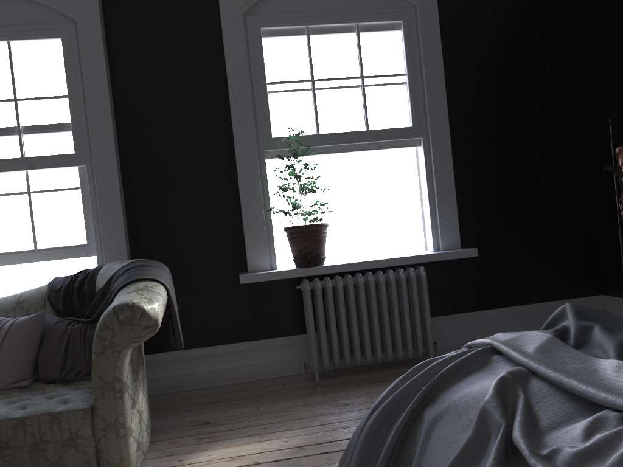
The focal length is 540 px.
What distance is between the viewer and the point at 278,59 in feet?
14.7

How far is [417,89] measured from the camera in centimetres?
462

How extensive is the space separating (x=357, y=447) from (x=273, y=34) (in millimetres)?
3532

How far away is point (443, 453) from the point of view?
1658 mm

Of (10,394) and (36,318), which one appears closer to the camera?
(10,394)

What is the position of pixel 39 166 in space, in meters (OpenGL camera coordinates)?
(-2.11, 0.60, -4.20)

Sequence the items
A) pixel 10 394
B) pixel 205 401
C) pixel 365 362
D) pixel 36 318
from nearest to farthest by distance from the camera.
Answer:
pixel 10 394 → pixel 36 318 → pixel 205 401 → pixel 365 362

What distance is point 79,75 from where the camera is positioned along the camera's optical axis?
13.9 ft

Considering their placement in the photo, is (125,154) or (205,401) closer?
(205,401)

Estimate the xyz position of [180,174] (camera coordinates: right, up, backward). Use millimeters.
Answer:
(-1084, 579, -4459)

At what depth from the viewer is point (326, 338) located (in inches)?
168

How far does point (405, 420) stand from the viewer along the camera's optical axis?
1.90 metres

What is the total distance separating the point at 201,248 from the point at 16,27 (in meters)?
2.21

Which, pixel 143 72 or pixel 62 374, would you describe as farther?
pixel 143 72

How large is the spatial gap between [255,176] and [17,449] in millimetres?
2526

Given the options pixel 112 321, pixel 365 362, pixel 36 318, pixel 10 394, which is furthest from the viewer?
pixel 365 362

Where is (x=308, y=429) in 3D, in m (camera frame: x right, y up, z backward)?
(-0.02, -1.13, -3.30)

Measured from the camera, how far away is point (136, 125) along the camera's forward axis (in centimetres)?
440

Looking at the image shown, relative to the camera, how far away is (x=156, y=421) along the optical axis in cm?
375

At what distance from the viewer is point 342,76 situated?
15.0 ft

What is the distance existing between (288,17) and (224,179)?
4.70ft

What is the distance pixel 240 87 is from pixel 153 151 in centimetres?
88

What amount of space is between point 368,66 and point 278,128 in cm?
94
